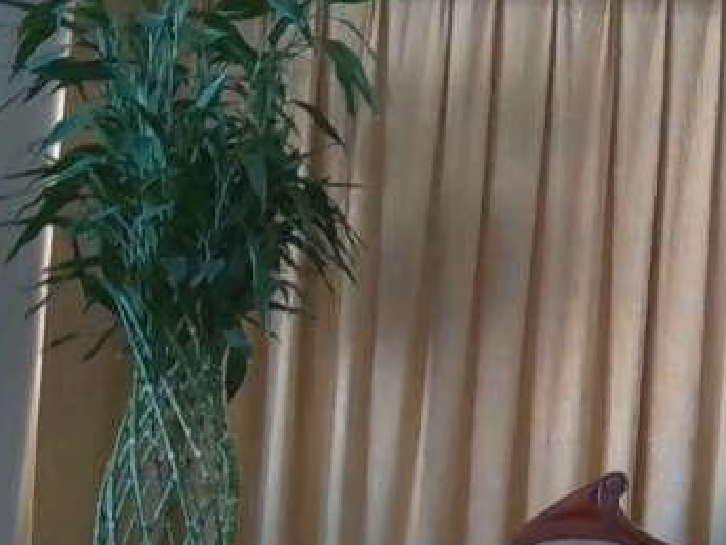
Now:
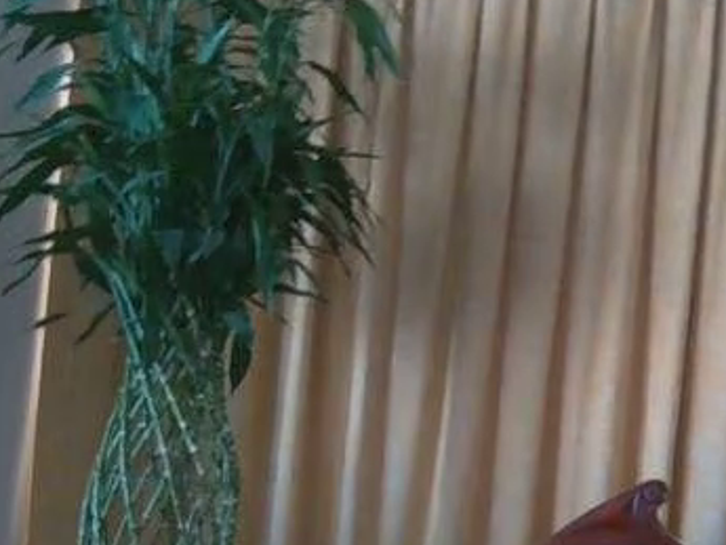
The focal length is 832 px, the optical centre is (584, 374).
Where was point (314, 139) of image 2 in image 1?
[302, 171]
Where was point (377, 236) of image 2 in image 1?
[359, 257]
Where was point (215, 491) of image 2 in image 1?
[218, 492]
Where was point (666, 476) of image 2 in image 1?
[628, 469]
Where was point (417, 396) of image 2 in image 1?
[397, 403]
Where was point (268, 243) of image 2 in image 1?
[262, 265]
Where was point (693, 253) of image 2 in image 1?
[649, 266]
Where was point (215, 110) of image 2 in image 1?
[213, 147]
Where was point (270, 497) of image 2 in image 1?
[261, 500]
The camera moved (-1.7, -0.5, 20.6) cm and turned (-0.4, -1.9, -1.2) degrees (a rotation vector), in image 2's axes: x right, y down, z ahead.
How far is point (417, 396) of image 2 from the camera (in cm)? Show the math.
Same point in image 1: (397, 403)
Lens distortion: small
Corrected for the turn = (397, 403) rotated by (0.4, 1.9, 1.2) degrees = (425, 393)
Disparity in x = 425 − 417 = 8 px, too small to triangulate
Estimated depth ≈ 238.3 cm
